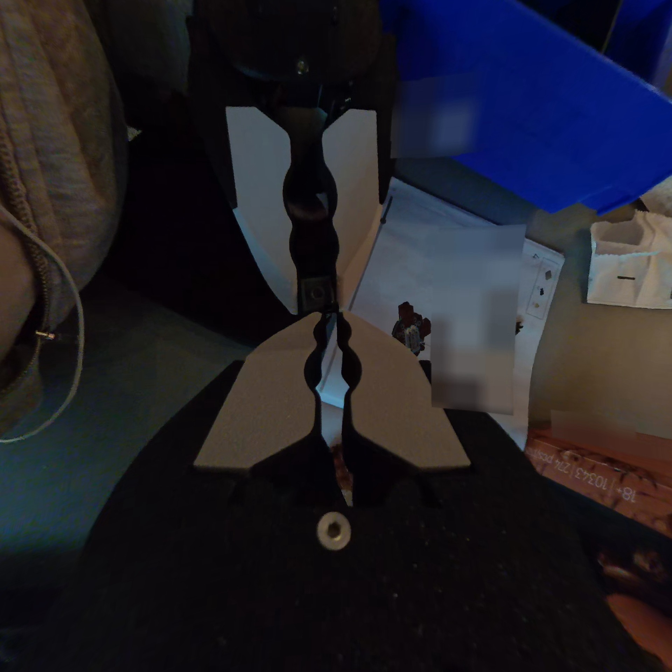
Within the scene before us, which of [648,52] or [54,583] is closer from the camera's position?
[54,583]

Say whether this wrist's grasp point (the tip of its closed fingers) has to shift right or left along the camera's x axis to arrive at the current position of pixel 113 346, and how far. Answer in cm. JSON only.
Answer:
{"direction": "left", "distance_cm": 15.9}

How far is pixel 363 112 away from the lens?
0.425 ft

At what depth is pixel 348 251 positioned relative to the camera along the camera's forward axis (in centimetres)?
13.8

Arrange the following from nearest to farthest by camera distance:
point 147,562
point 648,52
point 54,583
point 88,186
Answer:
point 147,562 → point 88,186 → point 54,583 → point 648,52

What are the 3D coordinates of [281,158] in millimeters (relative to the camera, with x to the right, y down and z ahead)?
(-24, -79, 126)

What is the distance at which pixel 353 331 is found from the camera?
0.357 feet

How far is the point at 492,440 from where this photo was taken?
0.226 feet

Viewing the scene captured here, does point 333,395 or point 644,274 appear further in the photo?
point 644,274

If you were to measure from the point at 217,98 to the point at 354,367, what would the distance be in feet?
0.413

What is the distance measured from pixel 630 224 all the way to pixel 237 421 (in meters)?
0.366

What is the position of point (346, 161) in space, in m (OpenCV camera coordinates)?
(0.005, -0.081, 0.131)

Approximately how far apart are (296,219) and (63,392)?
0.201 meters

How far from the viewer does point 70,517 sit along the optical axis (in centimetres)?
19.3

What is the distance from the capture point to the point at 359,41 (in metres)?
0.121

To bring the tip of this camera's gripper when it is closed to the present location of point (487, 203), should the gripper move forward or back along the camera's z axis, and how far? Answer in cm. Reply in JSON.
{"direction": "forward", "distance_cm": 10.8}

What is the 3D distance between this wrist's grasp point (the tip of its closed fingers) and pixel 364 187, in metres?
0.063

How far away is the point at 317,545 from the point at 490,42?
9.13 inches

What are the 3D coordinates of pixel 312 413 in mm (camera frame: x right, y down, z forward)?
(-6, 21, 76)

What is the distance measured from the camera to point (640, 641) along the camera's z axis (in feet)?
0.440

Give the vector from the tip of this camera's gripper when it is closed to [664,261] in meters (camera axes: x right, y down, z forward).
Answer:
(0.306, -0.058, 0.118)

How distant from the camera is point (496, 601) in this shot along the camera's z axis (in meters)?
0.042

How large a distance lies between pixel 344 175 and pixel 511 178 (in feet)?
0.581

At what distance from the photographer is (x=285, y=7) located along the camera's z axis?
0.115 m

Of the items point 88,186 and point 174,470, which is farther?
point 88,186

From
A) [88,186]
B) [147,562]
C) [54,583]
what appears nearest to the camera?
[147,562]

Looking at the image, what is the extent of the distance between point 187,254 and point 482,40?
0.217m
